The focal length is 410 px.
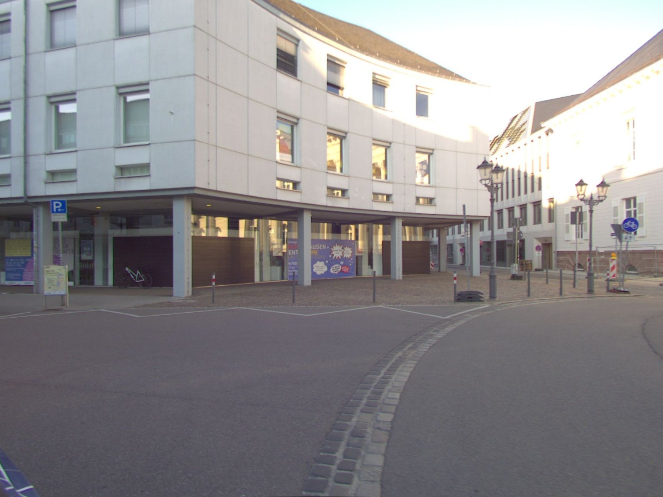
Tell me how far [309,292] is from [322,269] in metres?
6.02

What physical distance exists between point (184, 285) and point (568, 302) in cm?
1283

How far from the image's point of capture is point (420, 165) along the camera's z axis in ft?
79.1

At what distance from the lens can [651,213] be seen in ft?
89.5

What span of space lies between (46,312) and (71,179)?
5.86 meters

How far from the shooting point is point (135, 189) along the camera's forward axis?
14318 millimetres

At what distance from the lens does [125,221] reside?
22666 millimetres

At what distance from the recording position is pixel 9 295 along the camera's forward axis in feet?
51.1

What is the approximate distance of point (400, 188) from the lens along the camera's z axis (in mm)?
22897

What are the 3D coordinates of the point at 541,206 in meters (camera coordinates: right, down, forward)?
(20.31, -3.90, 40.65)

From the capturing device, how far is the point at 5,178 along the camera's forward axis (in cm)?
1632

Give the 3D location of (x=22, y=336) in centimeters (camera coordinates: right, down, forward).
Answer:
(-568, 156, 743)

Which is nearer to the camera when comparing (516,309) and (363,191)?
(516,309)

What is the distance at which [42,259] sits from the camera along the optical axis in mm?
15893

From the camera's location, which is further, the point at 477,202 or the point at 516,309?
the point at 477,202

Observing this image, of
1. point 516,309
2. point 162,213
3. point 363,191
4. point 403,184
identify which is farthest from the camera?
point 403,184

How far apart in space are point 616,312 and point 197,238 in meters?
15.0

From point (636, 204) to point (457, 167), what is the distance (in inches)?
534

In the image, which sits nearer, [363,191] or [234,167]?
[234,167]

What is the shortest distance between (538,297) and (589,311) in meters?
4.41

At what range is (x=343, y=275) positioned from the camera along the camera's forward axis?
2438 centimetres

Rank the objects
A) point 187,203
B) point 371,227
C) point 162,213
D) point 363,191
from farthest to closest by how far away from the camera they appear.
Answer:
1. point 371,227
2. point 363,191
3. point 162,213
4. point 187,203

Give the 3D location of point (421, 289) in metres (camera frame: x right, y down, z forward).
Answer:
(4.08, 1.80, 18.89)
